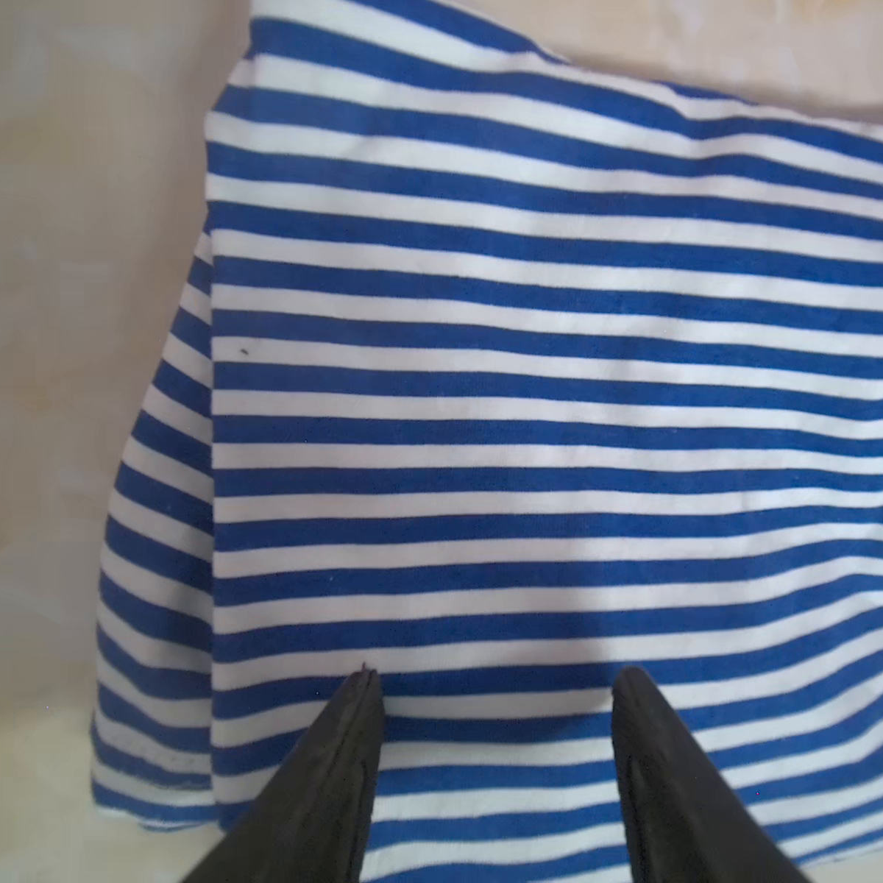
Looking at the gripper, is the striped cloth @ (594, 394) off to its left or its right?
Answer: Right
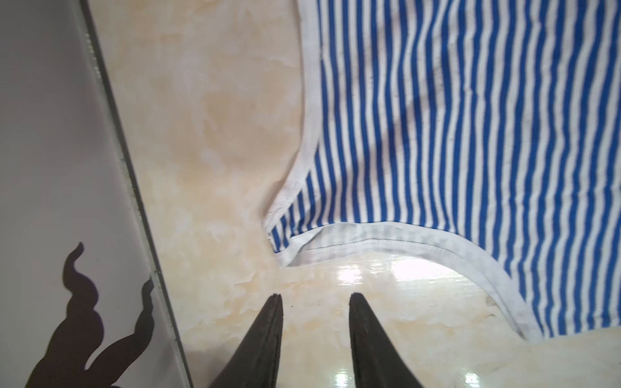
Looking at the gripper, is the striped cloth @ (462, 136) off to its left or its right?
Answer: Right
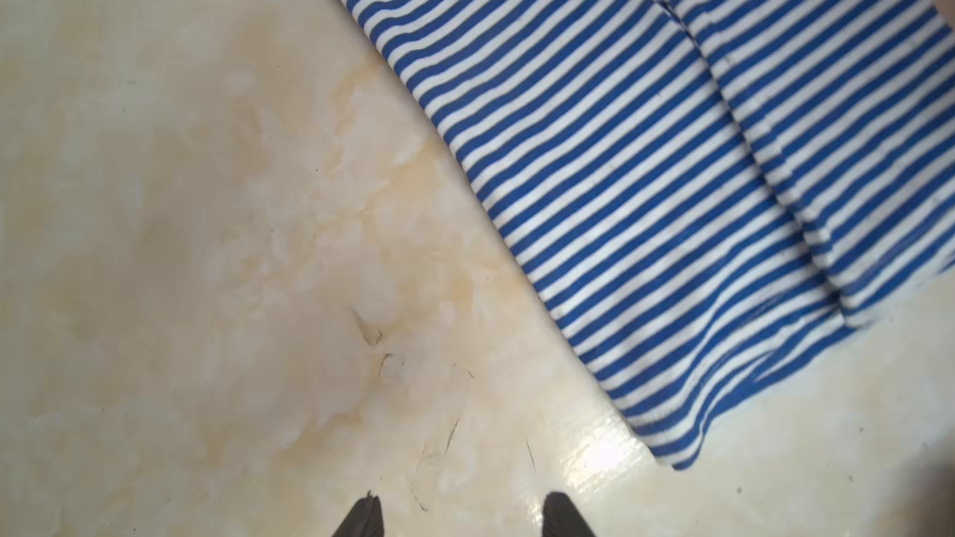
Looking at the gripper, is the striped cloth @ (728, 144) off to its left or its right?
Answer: Right
